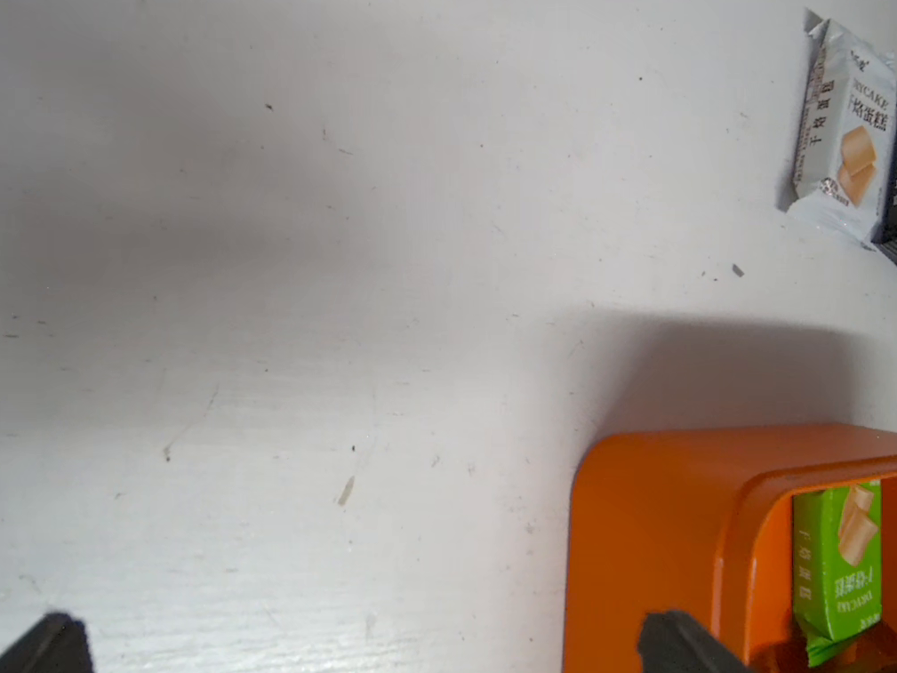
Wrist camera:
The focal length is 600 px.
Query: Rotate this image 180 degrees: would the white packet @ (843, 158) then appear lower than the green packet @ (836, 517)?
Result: Yes
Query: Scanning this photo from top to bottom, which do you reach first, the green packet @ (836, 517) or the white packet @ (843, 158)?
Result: The white packet
